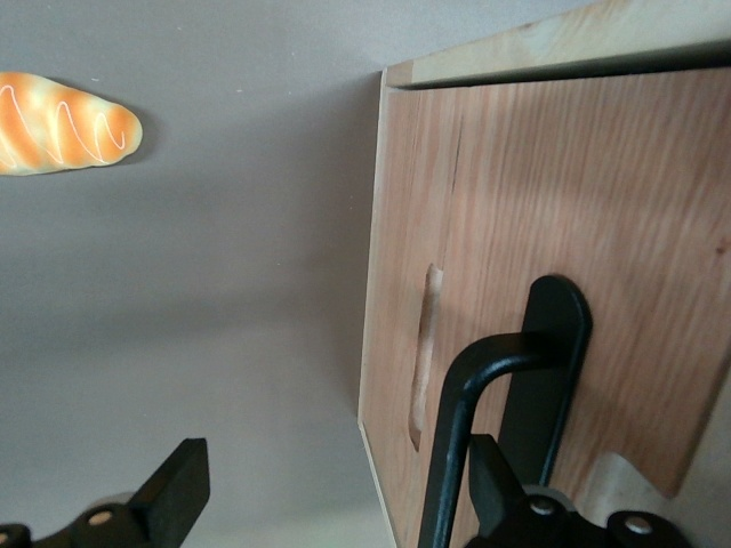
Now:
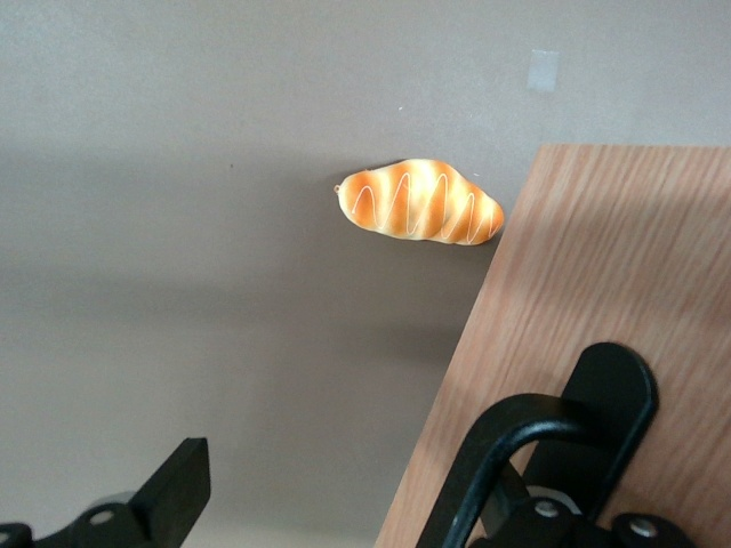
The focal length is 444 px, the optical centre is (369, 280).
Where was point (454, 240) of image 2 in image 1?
[78, 162]
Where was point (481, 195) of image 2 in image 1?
[83, 101]
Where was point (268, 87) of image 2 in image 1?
out of view
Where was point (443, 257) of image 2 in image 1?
[105, 186]
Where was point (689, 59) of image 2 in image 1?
out of view
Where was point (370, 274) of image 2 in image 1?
[27, 224]
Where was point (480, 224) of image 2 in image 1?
[95, 137]
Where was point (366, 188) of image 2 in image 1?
out of view
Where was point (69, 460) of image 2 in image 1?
out of view
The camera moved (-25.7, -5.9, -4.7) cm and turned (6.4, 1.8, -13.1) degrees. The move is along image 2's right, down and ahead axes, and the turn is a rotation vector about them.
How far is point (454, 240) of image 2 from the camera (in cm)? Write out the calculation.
Same point in image 1: (78, 162)
Lens distortion: small
Corrected for the turn = (78, 162) rotated by (-6.4, -1.8, 13.1) degrees = (96, 148)
Disparity in x = 96 - 454 = -358 px
Pixels from centre = 96 - 369 = -273 px
Depth = (focal length × move right - pixels from centre × move ahead) / disparity = (444 × (-25.7) - (-273) × (-4.7)) / (-358) = (-11410.8 - 1283.1) / (-358) = -12693.9 / (-358) = 35.5 cm
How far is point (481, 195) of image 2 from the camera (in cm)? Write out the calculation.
Same point in image 1: (83, 101)
Lens distortion: small
Corrected for the turn = (83, 101) rotated by (-6.4, -1.8, 13.1) degrees = (118, 94)
Disparity in x = 118 - 481 = -363 px
Pixels from centre = 118 - 369 = -251 px
Depth = (focal length × move right - pixels from centre × move ahead) / disparity = (444 × (-25.7) - (-251) × (-4.7)) / (-363) = (-11410.8 - 1179.7) / (-363) = -12590.5 / (-363) = 34.7 cm
